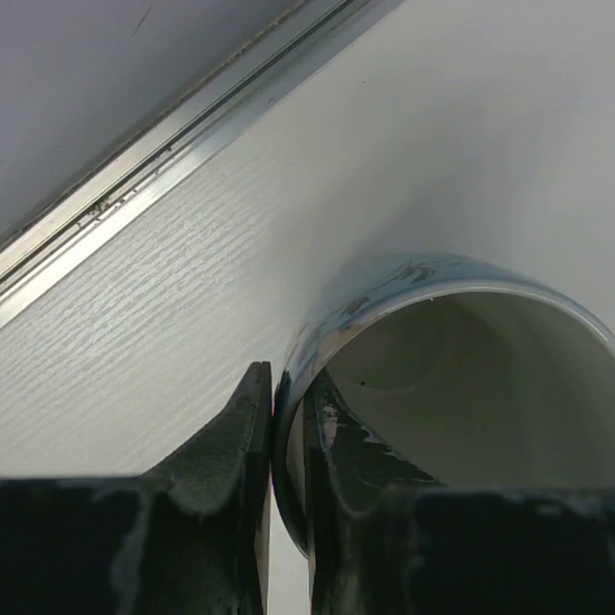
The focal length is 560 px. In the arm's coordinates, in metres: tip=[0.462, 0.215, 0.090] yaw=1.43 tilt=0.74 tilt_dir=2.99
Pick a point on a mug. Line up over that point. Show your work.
Mug: at (485, 374)
Going straight down, the gripper lands at: (289, 325)
Gap right in the picture ~ 0.058 m
Gap up in the picture ~ -0.005 m
Picture right, in the arm's axes = (cos(yaw), sin(yaw)) = (cos(1.43), sin(1.43)) = (0.140, 0.990)
Picture up, in the arm's axes = (-sin(yaw), cos(yaw)) = (-0.990, 0.140)
Move = gap right * picture right + gap up * picture up = 0.058 * (0.140, 0.990) + (-0.005) * (-0.990, 0.140) = (0.013, 0.057) m
Target = tip + move = (0.462, 0.215) + (0.013, 0.057) = (0.475, 0.272) m
Length of the move = sqrt(0.013**2 + 0.057**2) = 0.058 m
Lined up already (within 0.02 m)? 0.058 >= 0.02, so no
